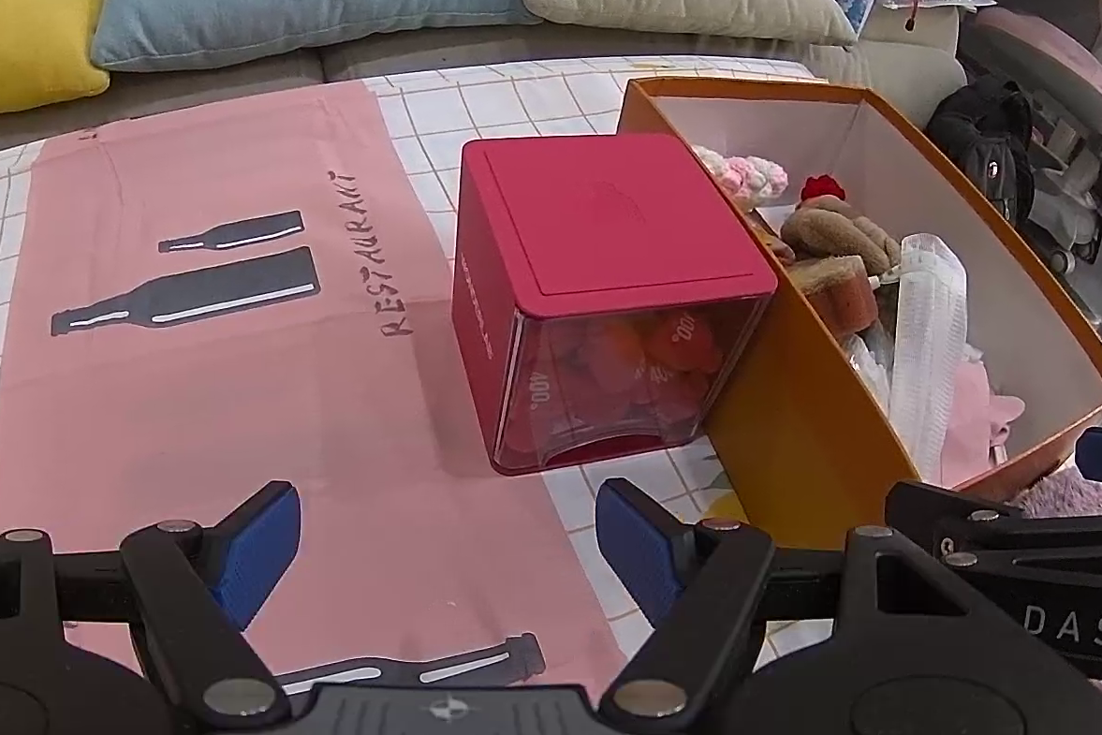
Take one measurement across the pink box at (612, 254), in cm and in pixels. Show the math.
Actual size ≈ 15.9 cm
Endpoints: (608, 137), (619, 455)
Size in pixels = √((619 - 608)² + (455 - 137)²) = 318 px
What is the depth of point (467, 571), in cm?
30.4
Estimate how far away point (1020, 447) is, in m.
0.317
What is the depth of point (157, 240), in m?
0.440
